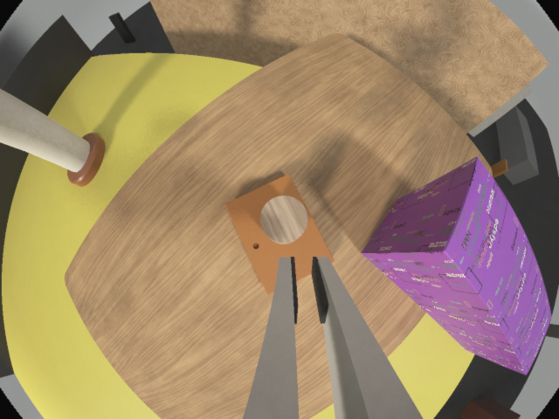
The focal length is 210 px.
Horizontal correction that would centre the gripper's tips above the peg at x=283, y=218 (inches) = 1.3
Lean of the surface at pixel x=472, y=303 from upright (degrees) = 0
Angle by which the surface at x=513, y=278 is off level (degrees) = 0
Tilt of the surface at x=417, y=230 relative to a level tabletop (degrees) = 90
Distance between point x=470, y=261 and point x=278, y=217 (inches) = 5.1
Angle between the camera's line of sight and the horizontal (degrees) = 79
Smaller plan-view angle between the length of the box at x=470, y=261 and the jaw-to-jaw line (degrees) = 40
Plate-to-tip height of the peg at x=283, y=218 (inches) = 1.7
